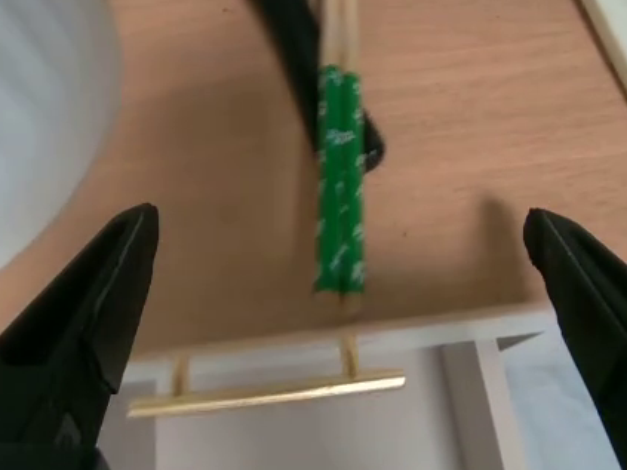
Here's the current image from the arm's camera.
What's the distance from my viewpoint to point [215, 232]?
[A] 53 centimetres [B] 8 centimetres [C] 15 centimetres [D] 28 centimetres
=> C
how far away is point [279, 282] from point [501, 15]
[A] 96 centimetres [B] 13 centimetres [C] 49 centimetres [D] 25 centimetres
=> B
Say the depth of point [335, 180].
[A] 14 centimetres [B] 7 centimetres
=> A
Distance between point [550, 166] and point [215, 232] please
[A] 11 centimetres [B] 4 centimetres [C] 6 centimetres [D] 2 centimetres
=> A
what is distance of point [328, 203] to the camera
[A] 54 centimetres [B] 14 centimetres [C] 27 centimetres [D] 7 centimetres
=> B
